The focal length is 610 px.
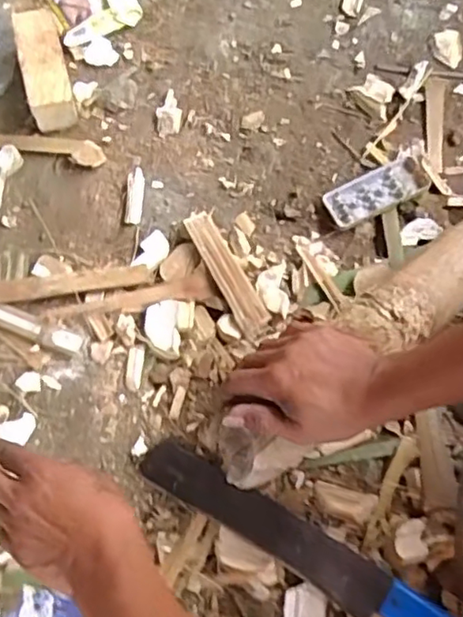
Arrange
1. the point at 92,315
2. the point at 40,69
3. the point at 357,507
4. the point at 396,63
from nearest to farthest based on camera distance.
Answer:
the point at 357,507
the point at 92,315
the point at 40,69
the point at 396,63

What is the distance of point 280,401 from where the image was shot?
470mm

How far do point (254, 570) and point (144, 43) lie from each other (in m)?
0.599

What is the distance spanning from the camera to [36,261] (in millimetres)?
631

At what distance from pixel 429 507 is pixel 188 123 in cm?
48.3

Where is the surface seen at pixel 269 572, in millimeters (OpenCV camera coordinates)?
(32, 230, 509)

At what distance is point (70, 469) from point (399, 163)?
0.475 m

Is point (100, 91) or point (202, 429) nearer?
point (202, 429)

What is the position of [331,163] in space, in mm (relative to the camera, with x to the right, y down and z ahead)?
(109, -158, 691)

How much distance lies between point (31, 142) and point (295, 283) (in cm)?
33.5

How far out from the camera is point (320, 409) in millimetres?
457

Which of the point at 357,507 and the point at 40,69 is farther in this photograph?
the point at 40,69

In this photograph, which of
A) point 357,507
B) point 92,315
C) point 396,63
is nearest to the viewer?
point 357,507

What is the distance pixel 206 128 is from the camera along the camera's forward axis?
0.709 meters

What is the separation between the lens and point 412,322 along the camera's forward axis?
1.761ft

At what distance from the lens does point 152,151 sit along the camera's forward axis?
0.694 meters

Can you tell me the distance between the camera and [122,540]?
1.188 feet

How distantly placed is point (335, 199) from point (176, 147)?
0.188 m

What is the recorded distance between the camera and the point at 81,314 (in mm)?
609

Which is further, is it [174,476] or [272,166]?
[272,166]

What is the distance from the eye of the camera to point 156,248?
25.17 inches

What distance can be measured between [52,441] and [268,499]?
21.5 cm

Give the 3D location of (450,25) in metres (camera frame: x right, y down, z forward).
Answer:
(0.259, -0.333, 0.765)
